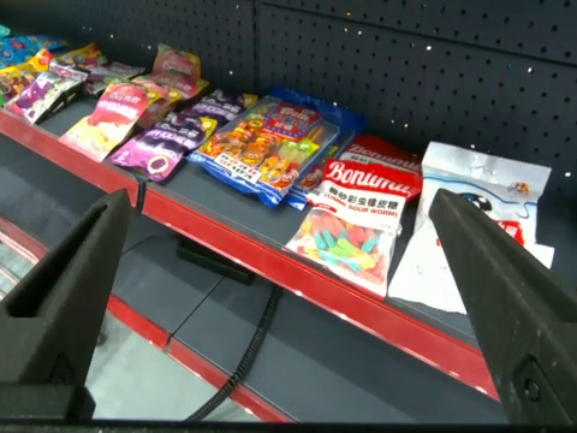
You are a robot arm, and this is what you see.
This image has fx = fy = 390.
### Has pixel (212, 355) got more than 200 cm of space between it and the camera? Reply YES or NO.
NO.

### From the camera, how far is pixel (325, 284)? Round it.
47 cm.

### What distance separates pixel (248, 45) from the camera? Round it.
69 cm.

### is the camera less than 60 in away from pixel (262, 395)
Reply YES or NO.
YES.

